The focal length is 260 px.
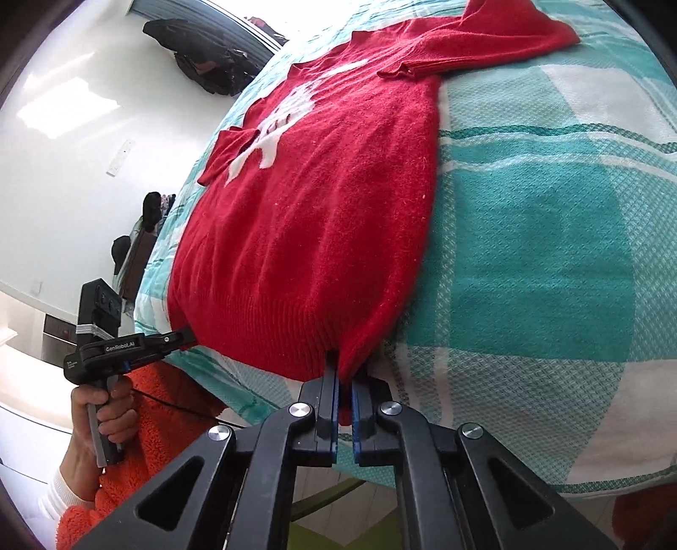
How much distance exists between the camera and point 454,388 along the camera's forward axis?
0.262 ft

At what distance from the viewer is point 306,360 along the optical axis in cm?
11.9

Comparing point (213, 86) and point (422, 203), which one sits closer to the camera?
point (422, 203)

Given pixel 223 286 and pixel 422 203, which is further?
pixel 223 286

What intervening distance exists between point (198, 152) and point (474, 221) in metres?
2.384

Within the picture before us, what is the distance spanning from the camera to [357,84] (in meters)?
0.170

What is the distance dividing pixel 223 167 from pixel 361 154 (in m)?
0.279

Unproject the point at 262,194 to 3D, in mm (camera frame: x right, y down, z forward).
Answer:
(-58, -69, 173)

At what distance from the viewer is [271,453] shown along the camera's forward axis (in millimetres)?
57

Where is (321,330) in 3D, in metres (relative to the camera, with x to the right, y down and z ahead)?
(-0.009, 0.017, 0.109)

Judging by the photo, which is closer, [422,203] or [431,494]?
[431,494]

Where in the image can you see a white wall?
(85,127)

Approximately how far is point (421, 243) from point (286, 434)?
76 millimetres

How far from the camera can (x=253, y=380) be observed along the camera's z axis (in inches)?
7.35

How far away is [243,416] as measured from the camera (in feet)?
0.712

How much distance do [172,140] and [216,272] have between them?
224.1cm

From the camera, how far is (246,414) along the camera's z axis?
0.215 metres

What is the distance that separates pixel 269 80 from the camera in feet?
1.547
